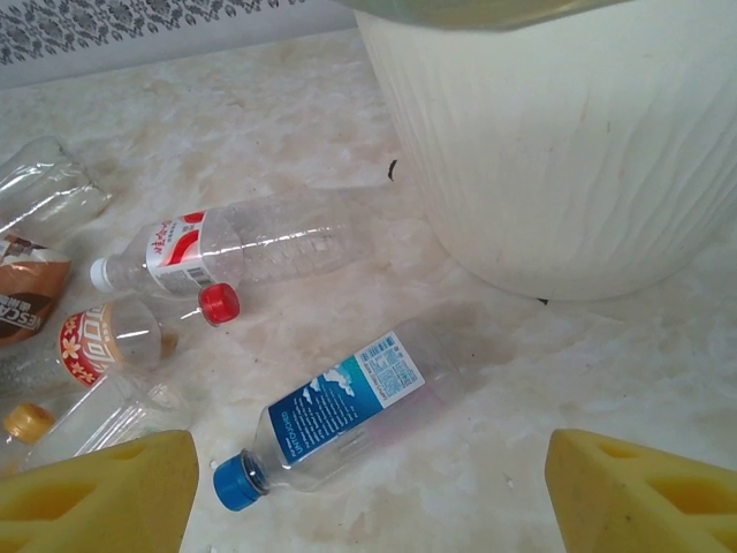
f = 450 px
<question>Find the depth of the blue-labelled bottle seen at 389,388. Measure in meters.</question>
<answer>0.256 meters, roughly.</answer>
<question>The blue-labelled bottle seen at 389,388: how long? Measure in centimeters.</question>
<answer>close to 16.0 centimeters</answer>
